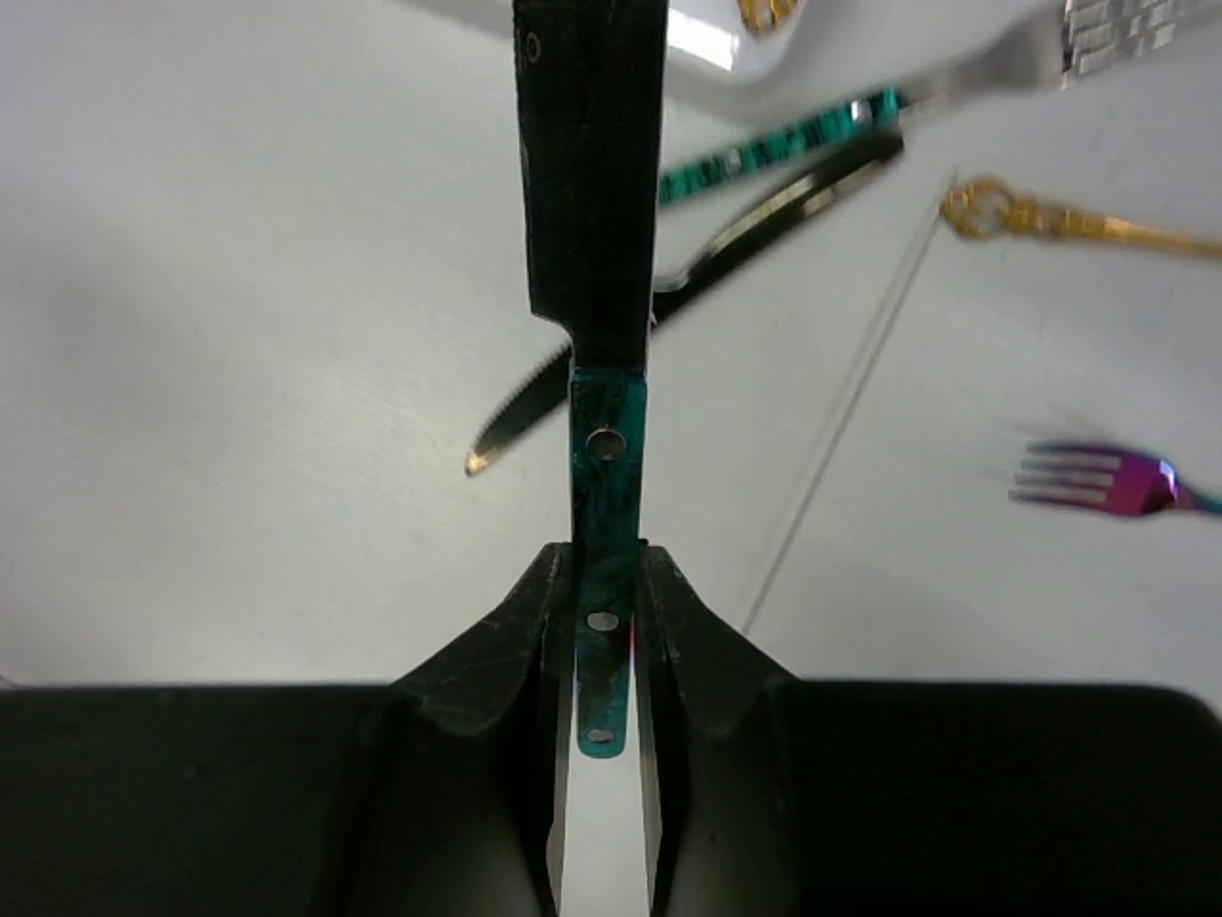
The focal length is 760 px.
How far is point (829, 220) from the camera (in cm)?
27.9
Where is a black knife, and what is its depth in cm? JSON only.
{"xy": [863, 157], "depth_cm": 26.6}
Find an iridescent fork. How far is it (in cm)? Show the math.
Position in the image: (1079, 476)
Opposite edges: (1114, 514), (1123, 449)
Size in the image = sqrt((1123 - 1114)**2 + (514 - 449)**2) = 66 px
Physical size ~ 2.4 cm
Depth = focal length * physical size / size in the image = 760 * 2.4 / 66 = 27.6 cm
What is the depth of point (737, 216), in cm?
28.6
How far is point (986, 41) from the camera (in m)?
0.253
